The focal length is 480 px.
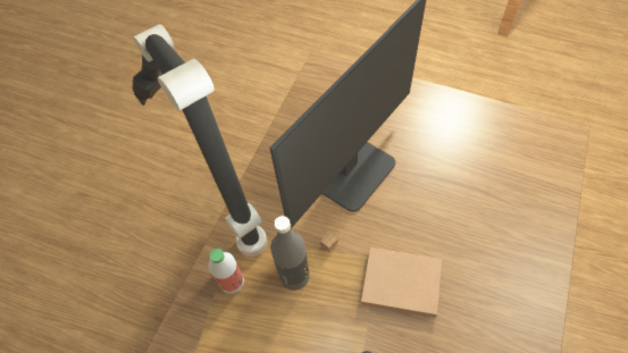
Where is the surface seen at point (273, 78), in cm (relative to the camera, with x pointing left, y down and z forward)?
(21.1, -51.3, 259.0)

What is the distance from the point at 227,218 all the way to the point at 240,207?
80 mm

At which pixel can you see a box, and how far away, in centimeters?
(402, 282), 118.0 centimeters

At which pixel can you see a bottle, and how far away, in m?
[290, 255], 1.045 m

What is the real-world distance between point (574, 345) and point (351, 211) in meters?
1.157

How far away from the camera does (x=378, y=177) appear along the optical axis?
136.5cm

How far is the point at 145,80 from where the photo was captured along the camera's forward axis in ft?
4.059

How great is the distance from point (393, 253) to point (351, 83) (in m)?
0.452

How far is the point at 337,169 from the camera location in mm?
1256

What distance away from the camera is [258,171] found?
1.407 metres

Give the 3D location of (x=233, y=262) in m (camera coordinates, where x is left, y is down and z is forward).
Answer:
(0.184, 0.199, 1.125)

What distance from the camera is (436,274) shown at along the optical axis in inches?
46.68

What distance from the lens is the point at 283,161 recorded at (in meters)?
0.973

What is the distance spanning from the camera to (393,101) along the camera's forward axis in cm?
133.7

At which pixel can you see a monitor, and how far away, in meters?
(349, 125), 1.160 meters

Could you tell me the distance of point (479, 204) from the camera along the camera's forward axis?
131.3 centimetres

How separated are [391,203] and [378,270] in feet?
0.700
